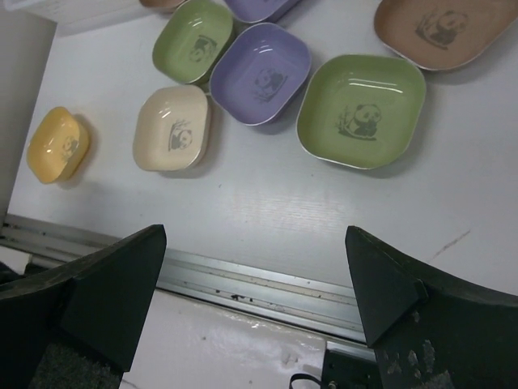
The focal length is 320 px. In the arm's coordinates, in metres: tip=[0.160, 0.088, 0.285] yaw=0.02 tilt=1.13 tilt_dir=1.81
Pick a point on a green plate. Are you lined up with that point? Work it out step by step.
Green plate: pixel (364, 100)
Where the gripper would land if lowered vertically: (356, 250)
Offset right in the picture ≈ 0.023 m
Offset up in the picture ≈ 0.195 m
Picture right, in the arm's axes = (cos(yaw), sin(yaw)) = (cos(0.02), sin(0.02)) = (1.000, 0.020)
Picture up, in the arm's axes = (-sin(yaw), cos(yaw)) = (-0.020, 1.000)
Move = offset right · picture right + offset up · picture up = 0.023 · (1.000, 0.020) + 0.195 · (-0.020, 1.000) = (0.019, 0.195) m
Target = tip + move = (0.160, 0.088) + (0.019, 0.195) = (0.179, 0.283) m
Length of the move = √(0.019² + 0.195²) = 0.196 m
Lined up (within 0.02 m)? 0.196 ≥ 0.02, so no
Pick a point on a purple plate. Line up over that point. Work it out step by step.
Purple plate: pixel (265, 66)
Where the gripper would land if lowered vertically: (356, 250)
Offset right in the picture ≈ -0.121 m
Offset up in the picture ≈ 0.281 m
Picture right, in the arm's axes = (cos(yaw), sin(yaw)) = (cos(0.02), sin(0.02)) = (1.000, 0.020)
Picture up, in the arm's axes = (-sin(yaw), cos(yaw)) = (-0.020, 1.000)
Move = offset right · picture right + offset up · picture up = -0.121 · (1.000, 0.020) + 0.281 · (-0.020, 1.000) = (-0.127, 0.279) m
Target = tip + move = (0.160, 0.088) + (-0.127, 0.279) = (0.033, 0.367) m
Length of the move = √((-0.127)² + 0.279²) = 0.307 m
Lined up before moving (within 0.02 m)? 0.307 ≥ 0.02, so no
